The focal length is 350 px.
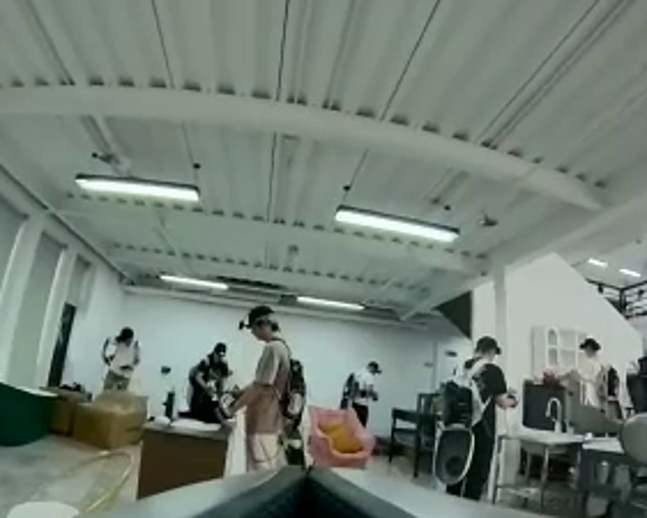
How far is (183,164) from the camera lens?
3.087 metres

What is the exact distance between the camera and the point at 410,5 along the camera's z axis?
159.6 cm

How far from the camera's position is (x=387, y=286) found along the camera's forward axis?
16.956 ft

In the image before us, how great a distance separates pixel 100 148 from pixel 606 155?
424.4 centimetres

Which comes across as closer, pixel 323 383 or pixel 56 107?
pixel 56 107

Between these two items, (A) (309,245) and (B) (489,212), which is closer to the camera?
(B) (489,212)

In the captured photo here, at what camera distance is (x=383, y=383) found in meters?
5.004

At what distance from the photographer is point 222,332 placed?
4.826 meters

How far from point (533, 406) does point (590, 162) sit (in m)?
2.432

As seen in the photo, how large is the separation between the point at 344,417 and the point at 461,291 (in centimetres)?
241.5

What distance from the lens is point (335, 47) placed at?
6.172ft

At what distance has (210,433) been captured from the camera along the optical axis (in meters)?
1.721

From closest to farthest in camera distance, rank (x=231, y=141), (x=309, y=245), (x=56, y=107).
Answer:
(x=56, y=107) < (x=231, y=141) < (x=309, y=245)

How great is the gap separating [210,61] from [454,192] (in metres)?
2.266

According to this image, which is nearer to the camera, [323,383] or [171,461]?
[171,461]

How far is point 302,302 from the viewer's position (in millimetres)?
5114

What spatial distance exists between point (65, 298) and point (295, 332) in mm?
3357

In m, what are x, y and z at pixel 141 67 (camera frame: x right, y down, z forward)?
(-1.167, -1.291, 2.024)

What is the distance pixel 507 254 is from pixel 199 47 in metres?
3.706

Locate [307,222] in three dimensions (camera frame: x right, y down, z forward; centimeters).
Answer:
(-18.2, -42.4, 401.3)

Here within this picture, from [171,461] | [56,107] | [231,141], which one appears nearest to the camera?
[171,461]

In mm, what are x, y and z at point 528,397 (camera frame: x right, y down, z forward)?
(2225, 1431, 3322)

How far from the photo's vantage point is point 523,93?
199.9 cm
